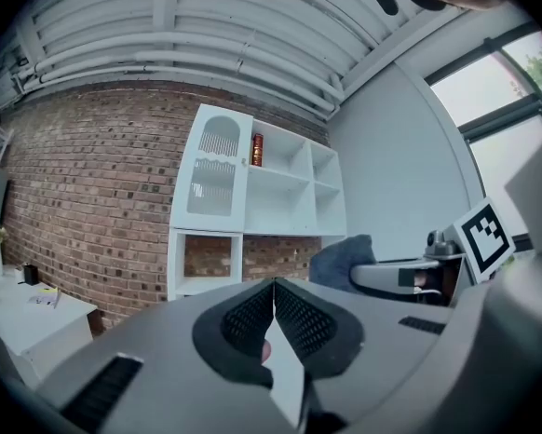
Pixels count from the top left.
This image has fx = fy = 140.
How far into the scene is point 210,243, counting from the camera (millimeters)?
about 825 millimeters
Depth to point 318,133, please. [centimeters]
about 140.7 centimeters
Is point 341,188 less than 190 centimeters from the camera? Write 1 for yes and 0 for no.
1
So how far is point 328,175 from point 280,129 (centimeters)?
about 51.3 centimeters
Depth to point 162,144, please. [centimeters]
about 75.5 centimeters
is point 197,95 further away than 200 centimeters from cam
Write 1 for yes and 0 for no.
0
